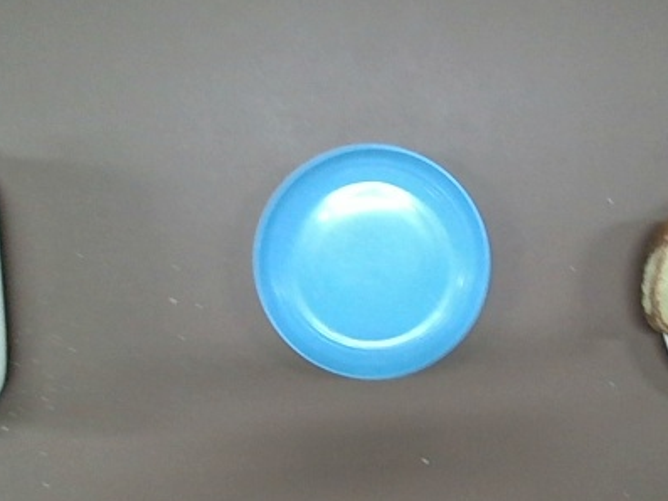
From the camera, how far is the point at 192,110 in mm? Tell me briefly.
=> 580 millimeters, roughly.
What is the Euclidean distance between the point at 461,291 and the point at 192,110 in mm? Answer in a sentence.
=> I get 279 millimeters.
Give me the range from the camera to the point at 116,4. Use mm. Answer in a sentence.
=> I'd estimate 579 millimeters.
